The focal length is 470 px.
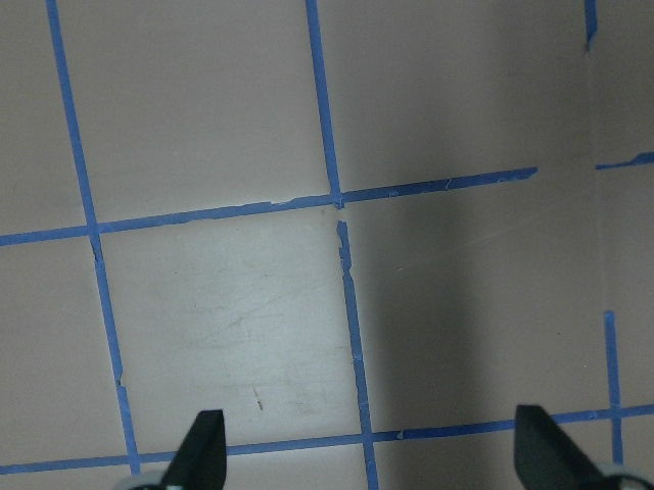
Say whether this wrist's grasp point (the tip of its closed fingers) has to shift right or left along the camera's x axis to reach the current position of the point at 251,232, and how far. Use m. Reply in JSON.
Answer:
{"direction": "left", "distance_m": 0.088}

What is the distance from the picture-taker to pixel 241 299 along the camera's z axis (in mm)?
466

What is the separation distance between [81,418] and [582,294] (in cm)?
51.5

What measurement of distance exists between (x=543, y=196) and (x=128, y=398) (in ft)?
1.489

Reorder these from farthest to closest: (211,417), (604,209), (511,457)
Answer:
(511,457)
(604,209)
(211,417)

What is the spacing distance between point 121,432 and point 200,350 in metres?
0.124

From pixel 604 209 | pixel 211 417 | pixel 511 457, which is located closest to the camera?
pixel 211 417

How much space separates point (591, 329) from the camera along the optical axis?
45.1 centimetres

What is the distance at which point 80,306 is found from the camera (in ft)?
1.561

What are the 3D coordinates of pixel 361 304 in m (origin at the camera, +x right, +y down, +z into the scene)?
(0.030, 0.056, 0.461)

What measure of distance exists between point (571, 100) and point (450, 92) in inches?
4.33

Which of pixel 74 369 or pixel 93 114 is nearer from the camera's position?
pixel 93 114

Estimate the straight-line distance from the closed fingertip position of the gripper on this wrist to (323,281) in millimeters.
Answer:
302

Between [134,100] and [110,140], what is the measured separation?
0.045 m

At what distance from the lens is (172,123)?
1.479 ft

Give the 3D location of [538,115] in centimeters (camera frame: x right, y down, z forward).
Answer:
(19.0, -12.0, 43.3)

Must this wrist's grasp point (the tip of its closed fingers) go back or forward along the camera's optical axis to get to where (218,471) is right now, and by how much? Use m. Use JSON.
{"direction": "back", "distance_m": 0.023}

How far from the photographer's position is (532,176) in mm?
439

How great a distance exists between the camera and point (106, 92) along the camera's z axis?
0.451m

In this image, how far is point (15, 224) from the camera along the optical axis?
1.541 feet

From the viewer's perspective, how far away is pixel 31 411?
19.33 inches

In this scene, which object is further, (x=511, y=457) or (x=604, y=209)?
(x=511, y=457)

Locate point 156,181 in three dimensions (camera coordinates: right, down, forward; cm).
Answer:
(-16.7, -6.4, 45.8)

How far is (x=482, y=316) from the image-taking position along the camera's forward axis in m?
0.456

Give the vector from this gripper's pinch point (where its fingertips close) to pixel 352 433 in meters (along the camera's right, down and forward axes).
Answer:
(0.010, 0.130, 0.315)

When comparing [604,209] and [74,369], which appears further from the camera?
[74,369]

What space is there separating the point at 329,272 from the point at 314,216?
0.055m
